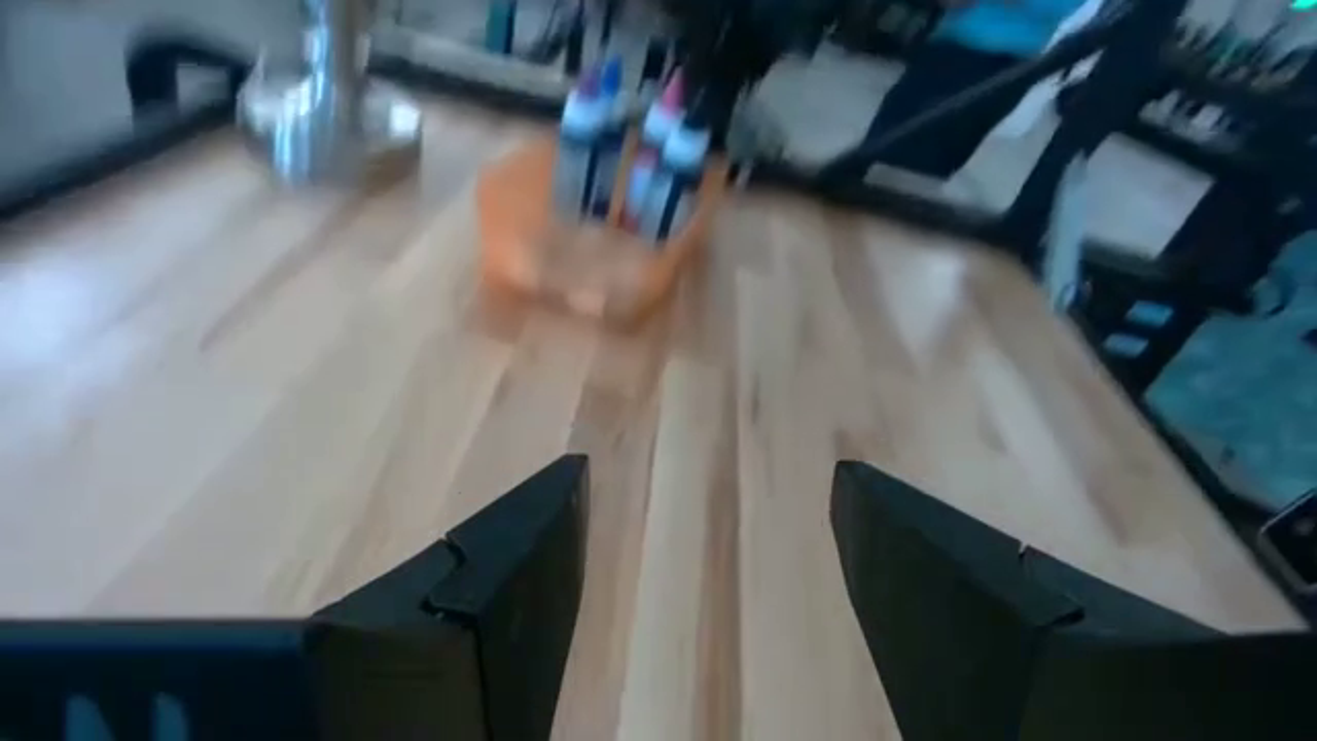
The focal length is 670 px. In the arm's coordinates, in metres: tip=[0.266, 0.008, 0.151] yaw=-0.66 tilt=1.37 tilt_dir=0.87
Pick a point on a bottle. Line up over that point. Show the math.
Bottle: pixel (673, 192)
Going straight down, the gripper lands: below the picture
Error right in the picture: about 0.003 m
Error up in the picture: about 0.315 m
Picture right, in the arm's axes = (cos(yaw), sin(yaw)) = (cos(-0.66), sin(-0.66)) = (0.790, -0.613)
Picture up, in the arm's axes = (-sin(yaw), cos(yaw)) = (0.613, 0.790)
Move = error right * picture right + error up * picture up = 0.003 * (0.790, -0.613) + 0.315 * (0.613, 0.790) = (0.195, 0.247) m
Target = tip + move = (0.266, 0.008) + (0.195, 0.247) = (0.461, 0.255) m
Distance to move = sqrt(0.195^2 + 0.247^2) = 0.315 m
Lined up before moving (within 0.02 m)? 0.315 >= 0.02, so no
